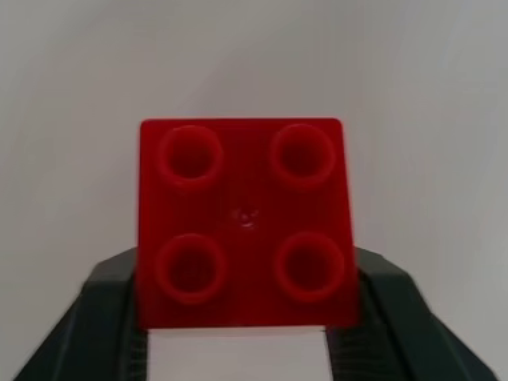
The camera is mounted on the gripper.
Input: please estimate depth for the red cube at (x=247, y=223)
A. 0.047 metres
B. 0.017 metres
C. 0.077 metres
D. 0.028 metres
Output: C
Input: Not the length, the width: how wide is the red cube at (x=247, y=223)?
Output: 0.031 metres
